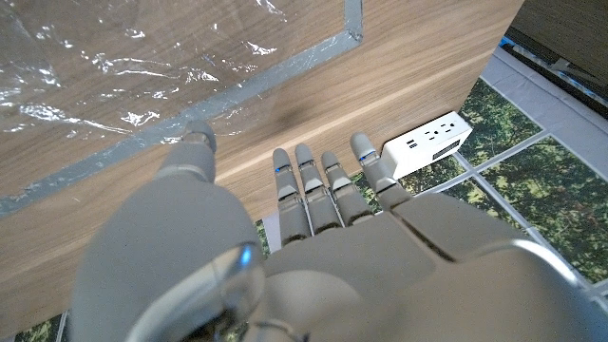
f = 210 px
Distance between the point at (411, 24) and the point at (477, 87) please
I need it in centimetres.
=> about 33.8cm
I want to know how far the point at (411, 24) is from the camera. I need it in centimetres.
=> about 21.4cm
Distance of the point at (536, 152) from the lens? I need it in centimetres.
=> about 36.7cm
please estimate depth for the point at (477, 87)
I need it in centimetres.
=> about 43.6cm
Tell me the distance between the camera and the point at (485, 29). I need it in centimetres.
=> about 25.7cm
